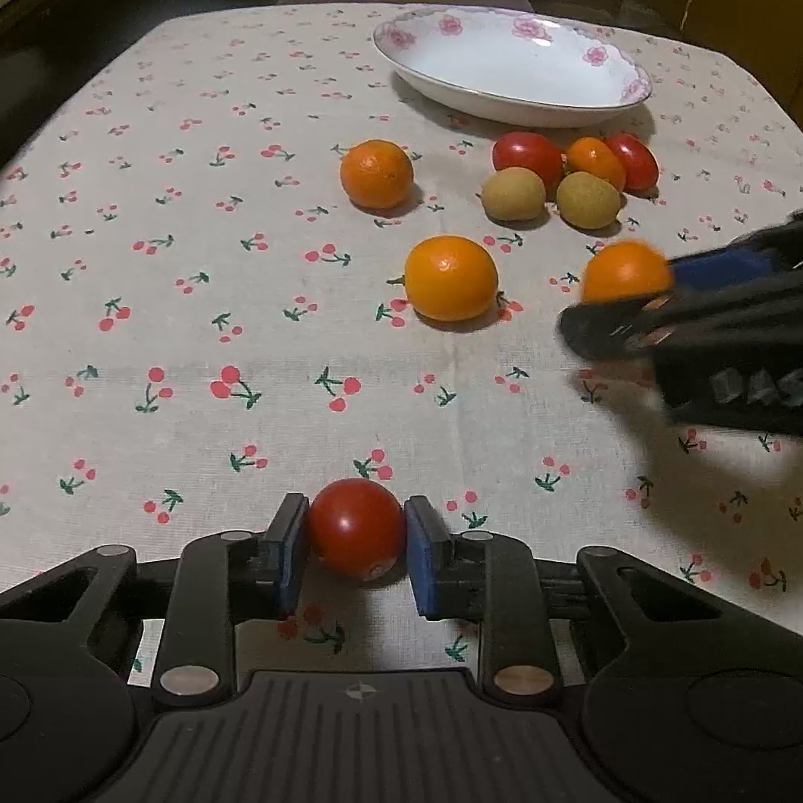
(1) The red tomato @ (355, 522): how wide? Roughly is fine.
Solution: 1 inch
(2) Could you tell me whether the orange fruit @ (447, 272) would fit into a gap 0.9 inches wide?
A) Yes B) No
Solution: B
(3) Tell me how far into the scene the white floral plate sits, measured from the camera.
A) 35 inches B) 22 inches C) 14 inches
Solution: C
